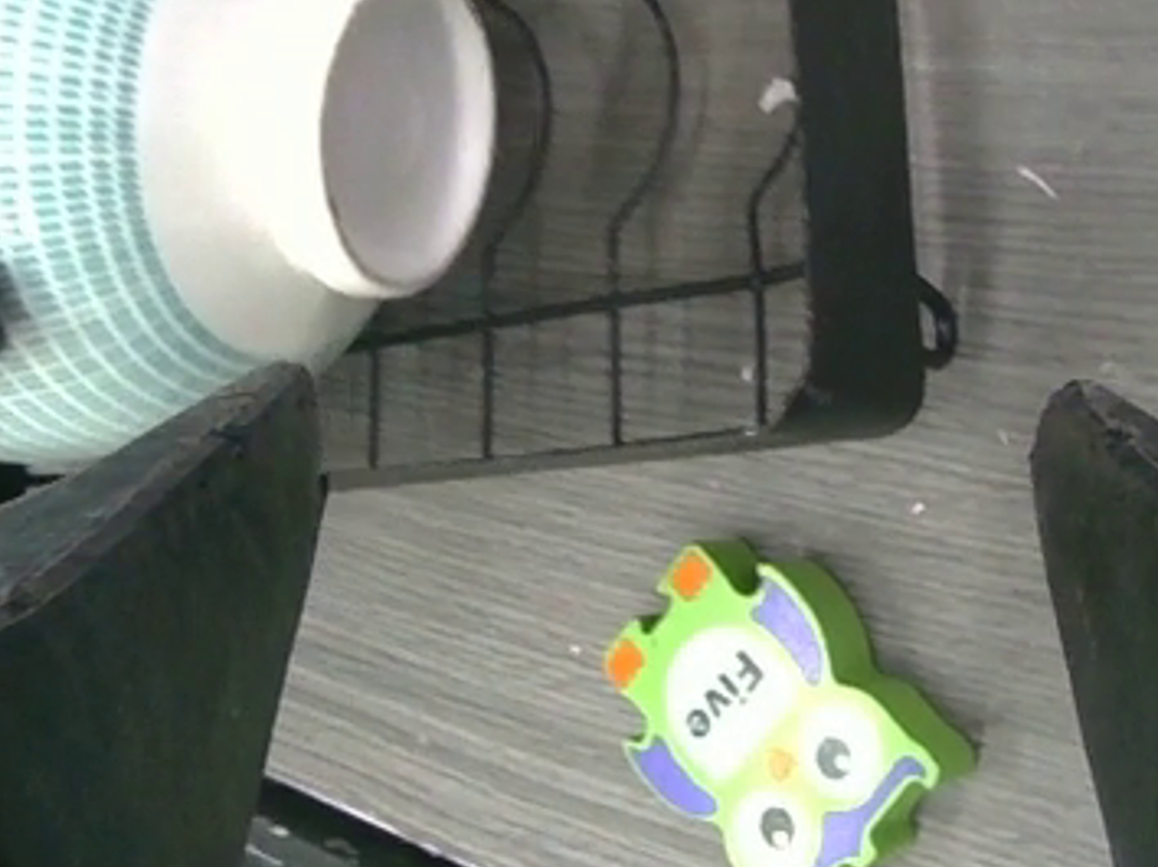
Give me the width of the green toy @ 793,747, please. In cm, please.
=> 6.5cm
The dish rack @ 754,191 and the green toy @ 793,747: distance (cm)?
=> 11.1cm
